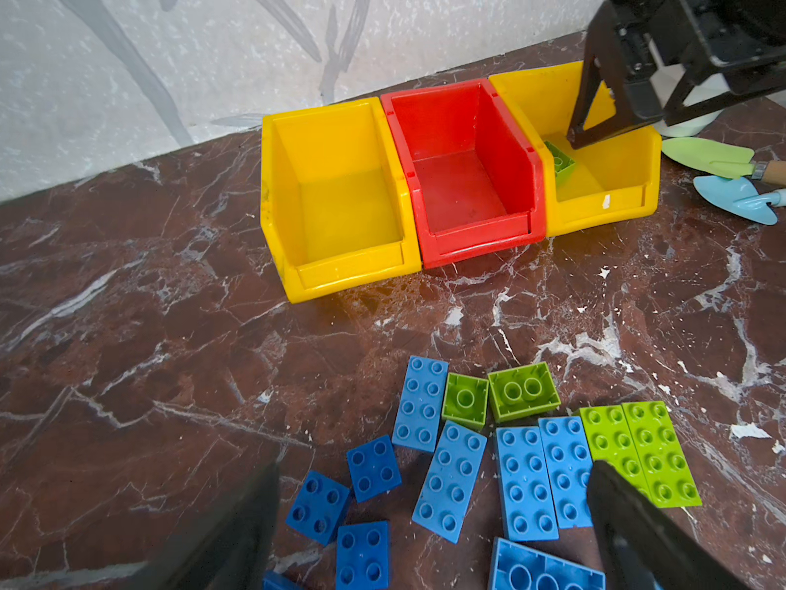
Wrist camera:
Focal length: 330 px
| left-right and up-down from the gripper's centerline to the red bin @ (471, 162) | Right 0.053 meters, up 0.039 meters |
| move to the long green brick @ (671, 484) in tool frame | Right 0.163 meters, down 0.120 meters, forward 0.082 meters |
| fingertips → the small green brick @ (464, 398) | 0.167 meters |
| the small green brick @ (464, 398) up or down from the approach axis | Down |
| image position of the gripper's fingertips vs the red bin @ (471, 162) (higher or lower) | Lower |
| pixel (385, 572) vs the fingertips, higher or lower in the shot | Lower |
